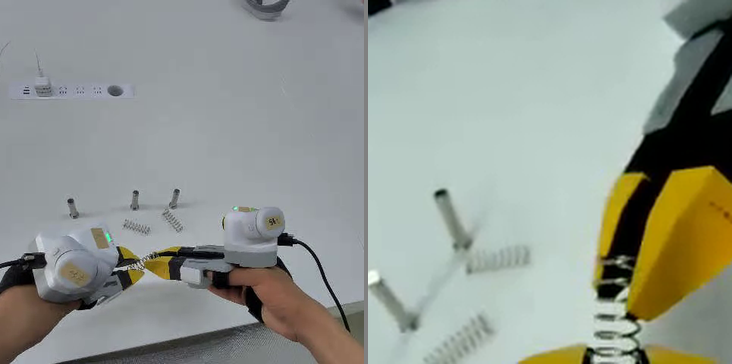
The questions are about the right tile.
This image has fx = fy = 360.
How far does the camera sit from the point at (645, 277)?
97 mm

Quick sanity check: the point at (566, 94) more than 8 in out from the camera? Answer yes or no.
yes

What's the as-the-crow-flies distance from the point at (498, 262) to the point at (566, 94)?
263 mm

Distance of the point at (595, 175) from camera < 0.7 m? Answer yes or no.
yes

